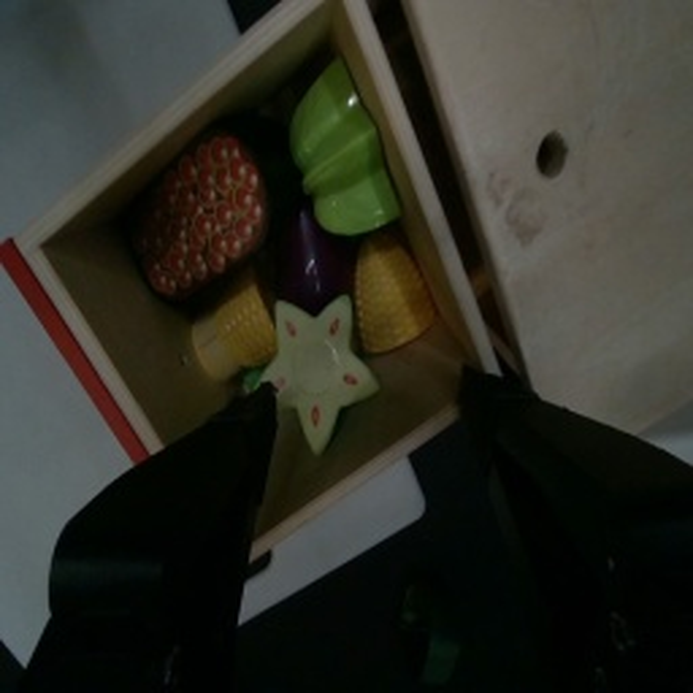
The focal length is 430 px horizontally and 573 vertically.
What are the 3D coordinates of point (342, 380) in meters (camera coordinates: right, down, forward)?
(-0.003, 0.011, 0.170)

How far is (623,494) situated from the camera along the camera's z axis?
0.075m

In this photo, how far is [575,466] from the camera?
0.085 m

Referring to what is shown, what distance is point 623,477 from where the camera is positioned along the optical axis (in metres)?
0.079

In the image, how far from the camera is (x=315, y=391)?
6.70 inches

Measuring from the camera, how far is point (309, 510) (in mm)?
154

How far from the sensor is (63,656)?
66mm

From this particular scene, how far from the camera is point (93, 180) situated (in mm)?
127

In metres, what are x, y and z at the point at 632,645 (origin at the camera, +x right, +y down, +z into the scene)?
(0.048, 0.039, 0.072)

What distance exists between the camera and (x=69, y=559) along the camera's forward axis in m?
0.070

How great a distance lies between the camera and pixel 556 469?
9.1 cm

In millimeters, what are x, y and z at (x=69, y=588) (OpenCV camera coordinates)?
(-46, 30, 70)
